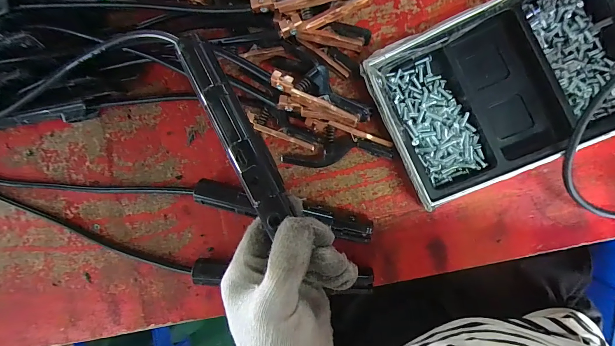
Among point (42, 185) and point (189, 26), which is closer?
point (189, 26)

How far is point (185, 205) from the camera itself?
376 millimetres

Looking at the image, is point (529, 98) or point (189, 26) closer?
point (529, 98)

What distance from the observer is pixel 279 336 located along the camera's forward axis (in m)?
0.210

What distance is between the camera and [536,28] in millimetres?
291

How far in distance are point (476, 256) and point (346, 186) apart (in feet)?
0.500

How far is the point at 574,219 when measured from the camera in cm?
30.7

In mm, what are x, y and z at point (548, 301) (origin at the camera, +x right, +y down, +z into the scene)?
(276, 147, 358)

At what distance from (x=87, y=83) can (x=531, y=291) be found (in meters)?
0.579

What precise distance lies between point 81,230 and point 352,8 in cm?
42.4

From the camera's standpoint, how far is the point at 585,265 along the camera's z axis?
0.362 m

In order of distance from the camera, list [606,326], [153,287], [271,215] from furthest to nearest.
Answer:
[606,326], [153,287], [271,215]

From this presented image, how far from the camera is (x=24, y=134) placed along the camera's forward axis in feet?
1.390

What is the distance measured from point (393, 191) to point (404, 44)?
0.483 ft

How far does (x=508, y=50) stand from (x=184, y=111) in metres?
0.353

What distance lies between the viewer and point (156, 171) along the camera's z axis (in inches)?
15.07

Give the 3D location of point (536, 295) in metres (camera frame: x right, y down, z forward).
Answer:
(0.264, 0.141, 0.361)

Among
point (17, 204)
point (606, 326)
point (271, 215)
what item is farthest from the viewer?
point (606, 326)

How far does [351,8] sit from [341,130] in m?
0.121

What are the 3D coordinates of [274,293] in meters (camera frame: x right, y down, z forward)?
(-0.023, 0.083, 0.215)

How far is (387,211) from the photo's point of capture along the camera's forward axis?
33.5cm

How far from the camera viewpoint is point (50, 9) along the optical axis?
1.159 ft

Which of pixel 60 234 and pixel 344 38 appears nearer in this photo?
pixel 344 38
